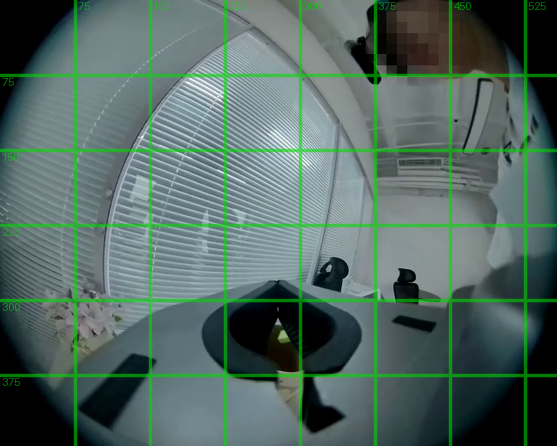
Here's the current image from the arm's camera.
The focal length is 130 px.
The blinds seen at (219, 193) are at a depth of 44.7 cm.
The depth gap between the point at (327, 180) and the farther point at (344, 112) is 19.9 cm.
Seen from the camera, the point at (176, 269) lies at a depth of 36.2 cm.
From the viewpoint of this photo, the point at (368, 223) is 220.8 cm away.
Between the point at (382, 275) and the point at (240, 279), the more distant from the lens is the point at (382, 275).
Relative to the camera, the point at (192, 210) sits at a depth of 39.2 cm.
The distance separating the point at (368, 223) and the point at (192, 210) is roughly 269.4 cm.
